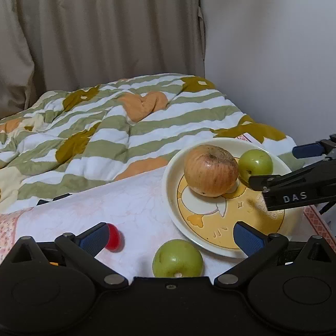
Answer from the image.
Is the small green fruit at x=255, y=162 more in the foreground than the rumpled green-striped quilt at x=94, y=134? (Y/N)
Y.
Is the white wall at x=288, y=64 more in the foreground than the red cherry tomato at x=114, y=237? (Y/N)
N.
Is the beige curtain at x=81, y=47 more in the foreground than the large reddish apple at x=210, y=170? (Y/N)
N.
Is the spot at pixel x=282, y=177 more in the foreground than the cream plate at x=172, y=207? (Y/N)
Y.
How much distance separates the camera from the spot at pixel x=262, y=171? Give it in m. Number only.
0.25
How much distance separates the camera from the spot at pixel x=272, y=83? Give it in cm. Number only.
71
